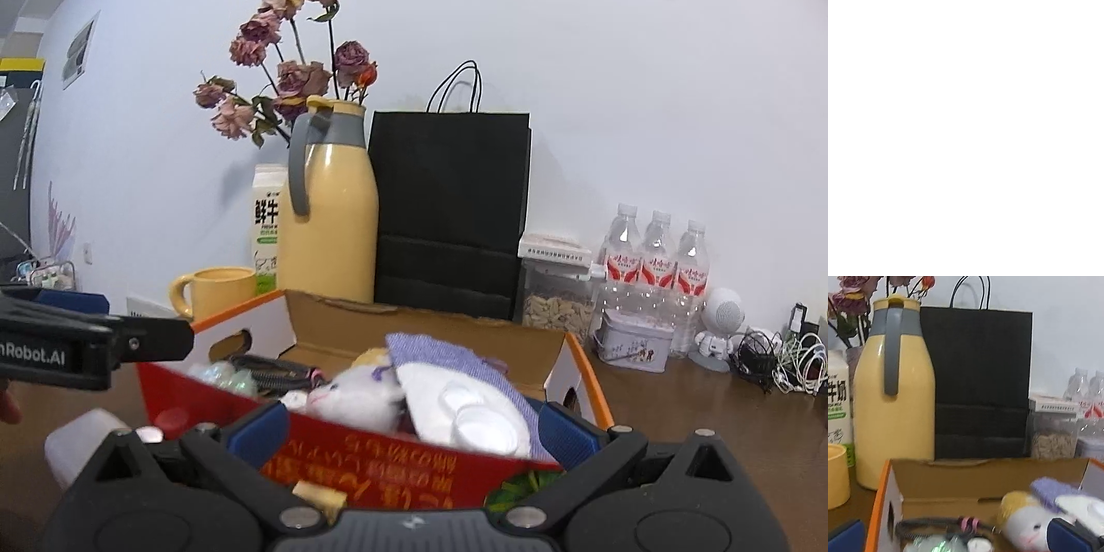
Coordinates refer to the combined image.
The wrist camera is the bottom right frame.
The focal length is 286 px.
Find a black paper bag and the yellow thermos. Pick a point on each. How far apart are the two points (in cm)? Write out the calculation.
Black paper bag: at (981, 386), depth ≈ 55.7 cm
Yellow thermos: at (893, 416), depth ≈ 41.6 cm
Gap in the image plane ≈ 16.3 cm
Depth gap = 55.7 - 41.6 = 14.1 cm
Distance = sqrt(gap in the image plane^2 + depth gap^2) = sqrt(16.3^2 + 14.1^2) = 21.6 cm
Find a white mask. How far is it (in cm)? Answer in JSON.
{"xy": [1100, 516], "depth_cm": 26.7}
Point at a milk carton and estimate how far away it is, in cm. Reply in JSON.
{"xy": [830, 401], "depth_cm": 49.1}
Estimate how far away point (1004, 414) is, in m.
0.567
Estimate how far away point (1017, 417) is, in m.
0.567
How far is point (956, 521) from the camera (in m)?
0.334
